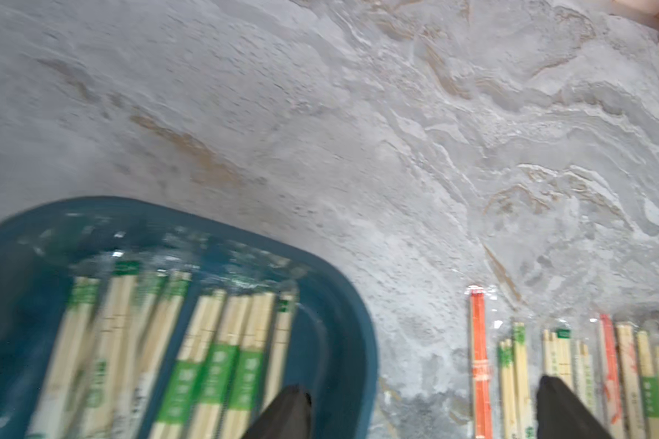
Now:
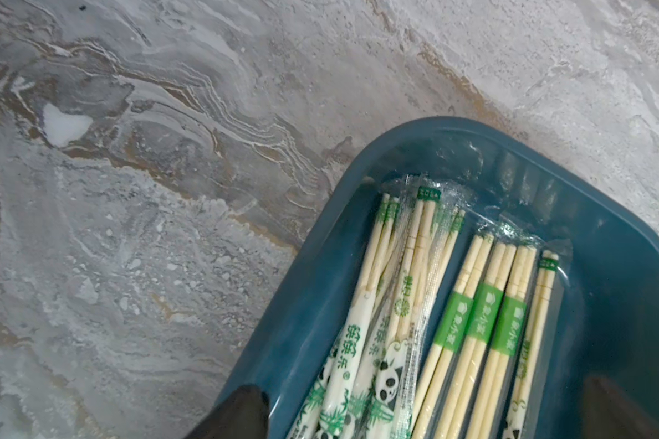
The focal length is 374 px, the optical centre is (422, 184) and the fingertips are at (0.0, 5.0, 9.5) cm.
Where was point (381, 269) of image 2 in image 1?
[78, 360]
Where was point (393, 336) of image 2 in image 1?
[86, 432]
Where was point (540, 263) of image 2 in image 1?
[277, 306]
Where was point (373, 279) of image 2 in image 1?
[64, 374]
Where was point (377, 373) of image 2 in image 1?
out of view
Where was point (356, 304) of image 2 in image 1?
[41, 408]
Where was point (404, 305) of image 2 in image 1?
[98, 395]
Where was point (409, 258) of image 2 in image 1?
[105, 342]
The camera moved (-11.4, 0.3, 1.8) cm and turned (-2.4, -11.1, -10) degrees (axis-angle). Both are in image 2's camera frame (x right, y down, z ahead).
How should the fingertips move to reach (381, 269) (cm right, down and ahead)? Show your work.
Same point in image 1: (78, 360)
Lens distortion: small
Corrected for the turn = (78, 360) rotated by (2.4, 11.1, 10) degrees = (177, 271)
Disparity in x = 177 − 381 = -204 px
Pixels from centre = 177 − 422 = -245 px
Depth = (focal length × move right − pixels from centre × move ahead) ÷ disparity = (374 × (-11.4) − (-245) × 1.8) ÷ (-204) = (-4263.6 − (-441)) ÷ (-204) = -3822.6 ÷ (-204) = 18.7 cm
Right of the camera ≈ -2.1 cm
Down from the camera ≈ 4.0 cm
From the fingertips = (right, down, depth) − fingertips = (-2.1, 4.0, 18.7) − (0.0, 5.0, 9.5) = (-2.1, -1.0, 9.2) cm
Between the fingers? no
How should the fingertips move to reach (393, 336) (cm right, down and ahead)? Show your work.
Same point in image 1: (86, 432)
Lens distortion: small
Corrected for the turn = (86, 432) rotated by (2.4, 11.1, 10) degrees = (175, 332)
Disparity in x = 175 − 393 = -218 px
Pixels from centre = 175 − 422 = -247 px
Depth = (focal length × move right − pixels from centre × move ahead) ÷ disparity = (374 × (-11.4) − (-247) × 1.8) ÷ (-218) = (-4263.6 − (-444.6)) ÷ (-218) = -3819 ÷ (-218) = 17.5 cm
Right of the camera ≈ -1.4 cm
Down from the camera ≈ 6.7 cm
From the fingertips = (right, down, depth) − fingertips = (-1.4, 6.7, 17.5) − (0.0, 5.0, 9.5) = (-1.4, 1.7, 8.0) cm
Between the fingers? no
